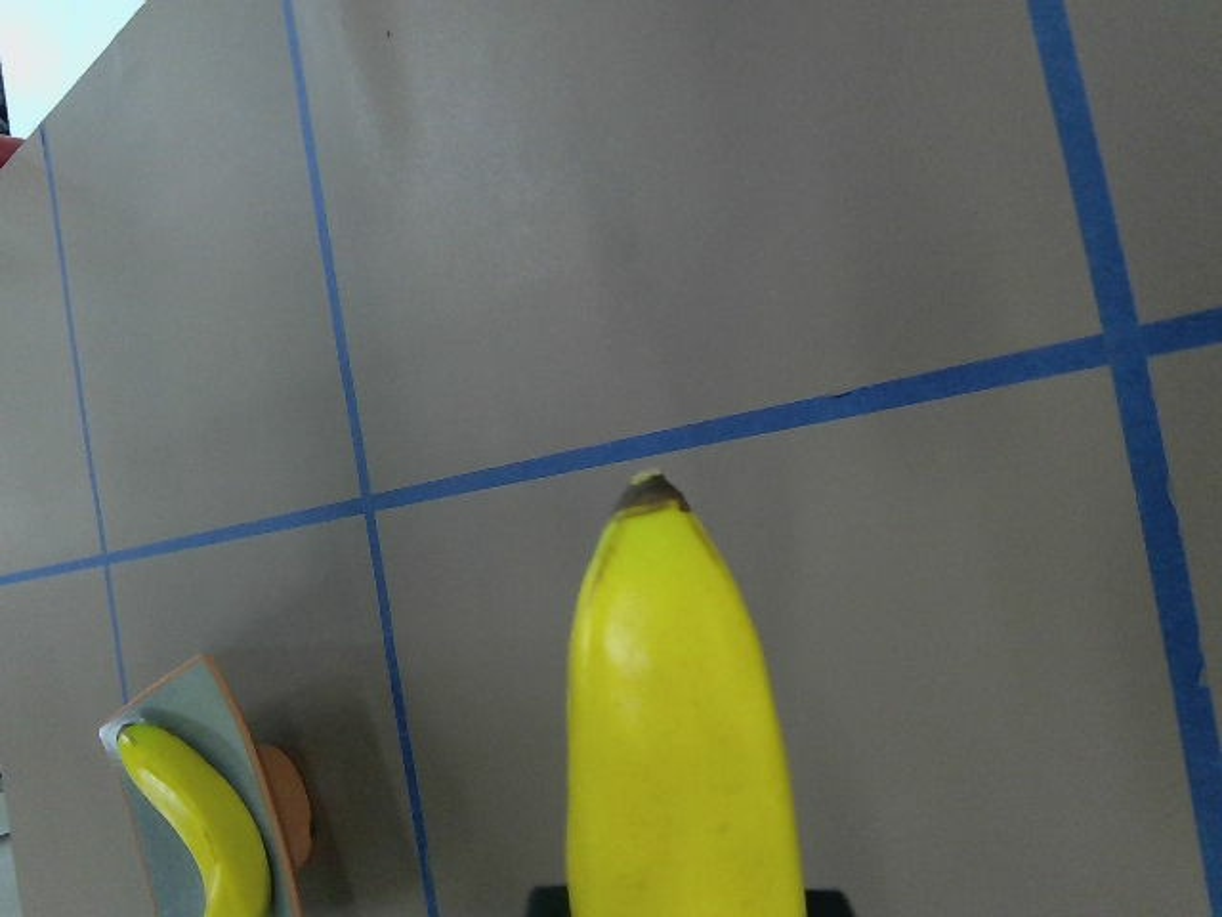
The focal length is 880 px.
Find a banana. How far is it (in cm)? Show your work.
Pixel: (680, 797)
Endpoints: (569, 694), (770, 694)
Span in pixels = 770 − 569 = 201 px
Physical span ≈ 3.3 cm
Depth = focal length × physical span ÷ span in pixels = 880 × 3.3 ÷ 201 = 14.4 cm
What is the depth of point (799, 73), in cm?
33.1
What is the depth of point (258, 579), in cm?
61.1
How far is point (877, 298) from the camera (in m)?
0.319
